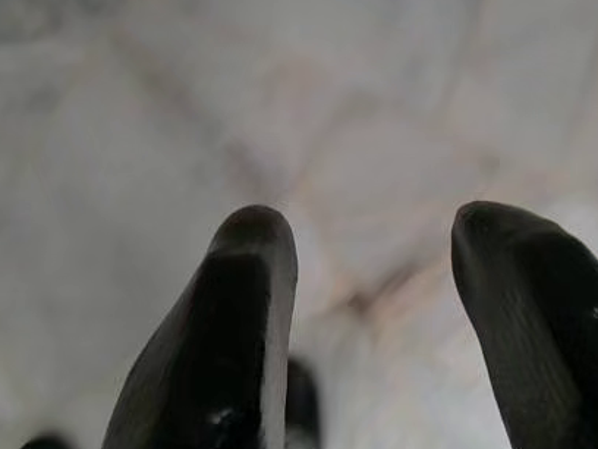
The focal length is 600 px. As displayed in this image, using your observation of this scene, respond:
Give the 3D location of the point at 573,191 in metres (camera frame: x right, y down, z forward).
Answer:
(0.324, -0.039, 0.688)

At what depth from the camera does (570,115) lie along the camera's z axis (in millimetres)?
730

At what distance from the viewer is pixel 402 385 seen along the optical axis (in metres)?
0.651

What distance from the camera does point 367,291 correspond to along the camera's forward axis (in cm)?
67.0

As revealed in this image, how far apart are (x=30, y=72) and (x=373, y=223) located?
19.80 inches

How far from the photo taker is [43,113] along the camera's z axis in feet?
2.561

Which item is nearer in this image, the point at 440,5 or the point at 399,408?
the point at 399,408

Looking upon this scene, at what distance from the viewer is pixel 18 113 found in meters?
0.785

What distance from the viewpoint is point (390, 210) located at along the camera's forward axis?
2.249 feet

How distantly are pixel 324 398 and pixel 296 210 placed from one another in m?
0.211

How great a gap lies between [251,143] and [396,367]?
12.41 inches

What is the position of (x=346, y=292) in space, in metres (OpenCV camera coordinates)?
(0.053, 0.076, 0.671)

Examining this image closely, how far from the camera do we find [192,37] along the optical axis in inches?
30.43

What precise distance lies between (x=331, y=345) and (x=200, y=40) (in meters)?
0.428

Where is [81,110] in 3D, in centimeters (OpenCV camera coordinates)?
(-28.8, -15.1, 77.5)

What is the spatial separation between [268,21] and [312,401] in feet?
1.570

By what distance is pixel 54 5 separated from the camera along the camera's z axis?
792 mm

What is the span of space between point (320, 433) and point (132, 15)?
1.899 ft

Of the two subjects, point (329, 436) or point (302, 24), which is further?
point (302, 24)

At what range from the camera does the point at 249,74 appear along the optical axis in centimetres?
75.7

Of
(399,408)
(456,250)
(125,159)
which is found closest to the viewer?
(456,250)

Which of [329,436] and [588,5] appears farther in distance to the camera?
[588,5]

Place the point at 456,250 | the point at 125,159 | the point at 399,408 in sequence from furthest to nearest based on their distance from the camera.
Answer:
the point at 125,159 → the point at 399,408 → the point at 456,250
